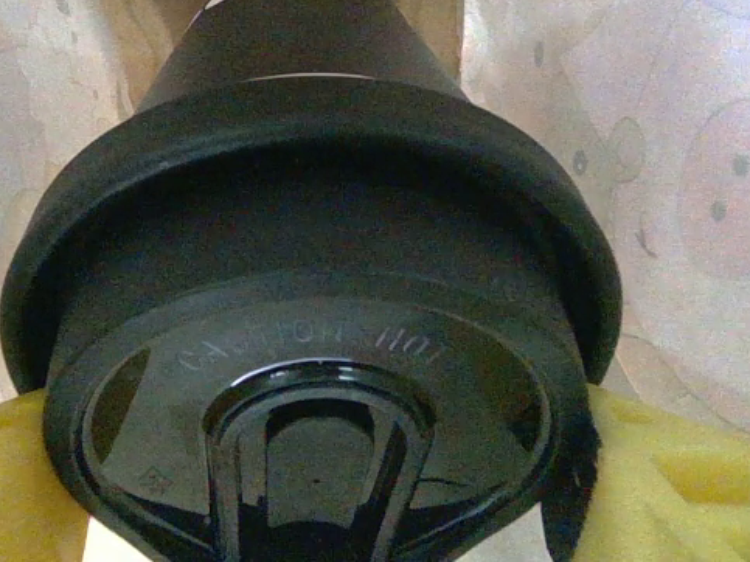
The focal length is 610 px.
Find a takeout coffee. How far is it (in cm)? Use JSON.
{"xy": [311, 283], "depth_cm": 6.0}
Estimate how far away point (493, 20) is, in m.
0.168
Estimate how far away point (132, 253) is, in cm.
6.9
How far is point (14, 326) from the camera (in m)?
0.081
